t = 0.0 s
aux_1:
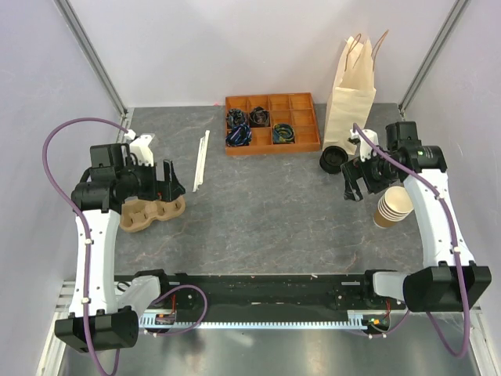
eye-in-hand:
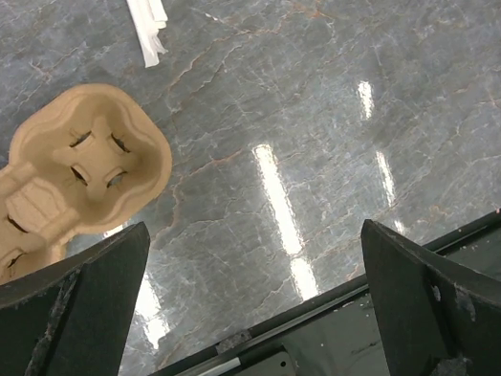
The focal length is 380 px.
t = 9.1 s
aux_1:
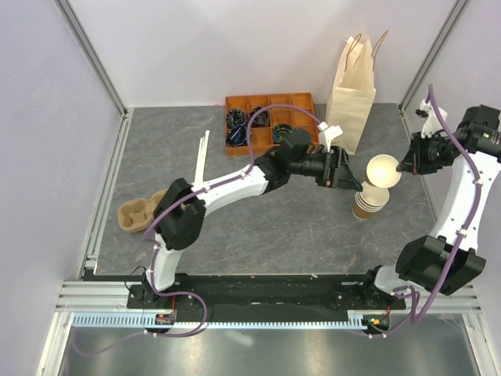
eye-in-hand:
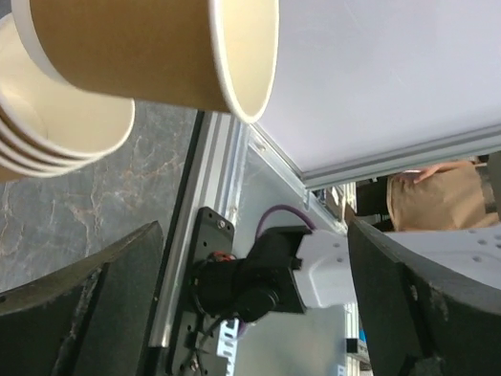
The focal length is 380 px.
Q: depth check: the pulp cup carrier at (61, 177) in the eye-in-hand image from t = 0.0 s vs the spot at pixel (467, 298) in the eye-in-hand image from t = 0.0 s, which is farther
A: The pulp cup carrier at (61, 177) in the eye-in-hand image from t = 0.0 s.
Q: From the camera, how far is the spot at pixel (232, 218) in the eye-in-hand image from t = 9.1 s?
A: Roughly 54.0 centimeters.
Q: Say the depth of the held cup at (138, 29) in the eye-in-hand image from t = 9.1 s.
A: Roughly 12.5 centimeters.
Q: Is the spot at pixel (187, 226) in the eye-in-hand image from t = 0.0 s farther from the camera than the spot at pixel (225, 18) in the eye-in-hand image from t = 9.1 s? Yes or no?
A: Yes.
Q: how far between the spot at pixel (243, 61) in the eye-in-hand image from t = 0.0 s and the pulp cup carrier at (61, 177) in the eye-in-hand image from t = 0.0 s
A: Roughly 20.4 centimeters.
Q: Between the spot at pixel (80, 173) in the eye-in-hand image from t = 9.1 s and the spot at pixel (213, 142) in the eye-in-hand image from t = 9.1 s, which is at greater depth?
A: The spot at pixel (213, 142) in the eye-in-hand image from t = 9.1 s.
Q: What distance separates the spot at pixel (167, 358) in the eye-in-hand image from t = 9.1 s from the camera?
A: Roughly 39.4 centimeters.
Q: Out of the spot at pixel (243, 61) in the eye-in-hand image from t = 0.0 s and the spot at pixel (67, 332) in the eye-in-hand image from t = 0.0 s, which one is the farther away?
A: The spot at pixel (243, 61) in the eye-in-hand image from t = 0.0 s.
